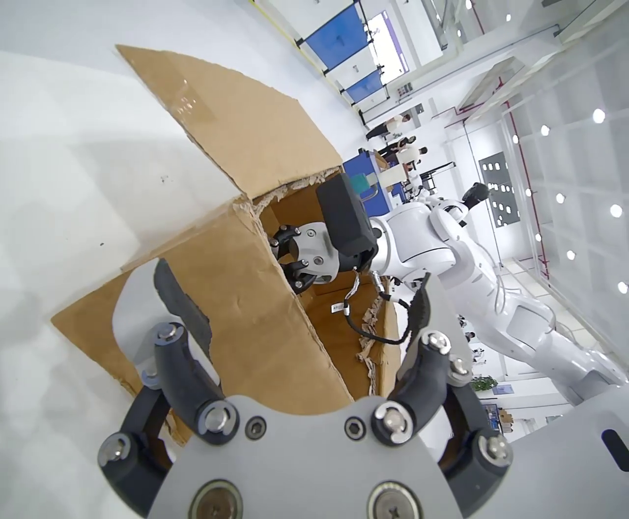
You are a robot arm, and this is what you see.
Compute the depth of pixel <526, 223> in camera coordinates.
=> 617.4 centimeters.
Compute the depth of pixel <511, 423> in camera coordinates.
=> 549.9 centimeters.
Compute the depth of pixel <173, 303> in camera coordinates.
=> 8.6 centimeters.
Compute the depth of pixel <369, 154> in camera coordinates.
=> 110.2 centimeters.
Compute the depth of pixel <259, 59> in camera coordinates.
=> 227.2 centimeters.
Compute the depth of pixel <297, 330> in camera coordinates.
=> 15.1 centimeters.
